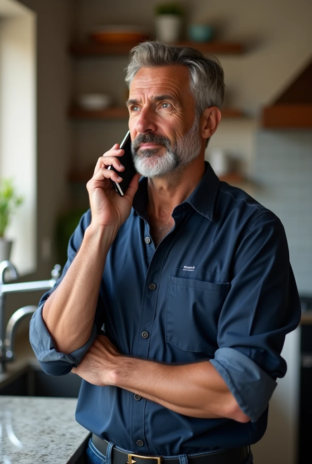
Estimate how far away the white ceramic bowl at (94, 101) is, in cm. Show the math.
Edge pixels: (78, 101), (111, 101)
Actual span: about 22.8 cm
Apparent span = 111 - 78 = 33 px
Focal length: about 550 px
Depth = focal length * actual span / apparent span = 550 * 22.8 / 33 = 380.0 cm
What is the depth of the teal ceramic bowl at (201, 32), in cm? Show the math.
Edge pixels: (188, 33), (214, 33)
Actual span: about 17.2 cm
Apparent span = 214 - 188 = 26 px
Depth = focal length * actual span / apparent span = 550 * 17.2 / 26 = 363.8 cm
